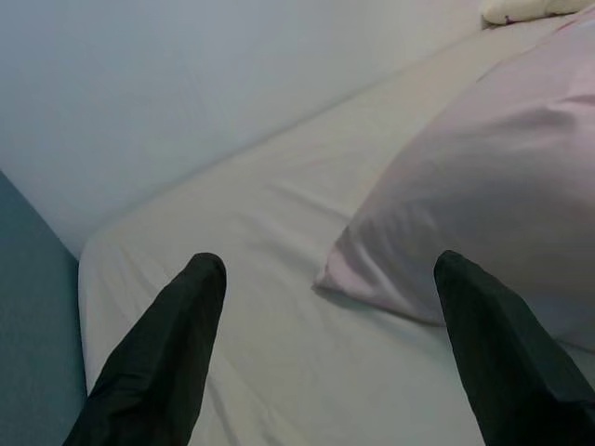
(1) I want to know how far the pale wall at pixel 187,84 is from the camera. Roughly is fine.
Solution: About 80 centimetres
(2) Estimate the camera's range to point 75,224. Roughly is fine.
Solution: About 80 centimetres
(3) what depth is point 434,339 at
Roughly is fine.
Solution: About 36 centimetres
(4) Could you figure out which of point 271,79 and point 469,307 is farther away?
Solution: Point 271,79
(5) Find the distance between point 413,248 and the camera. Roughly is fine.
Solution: About 33 centimetres
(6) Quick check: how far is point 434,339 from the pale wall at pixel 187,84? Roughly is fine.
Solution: About 70 centimetres
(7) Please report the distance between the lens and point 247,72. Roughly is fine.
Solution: About 85 centimetres
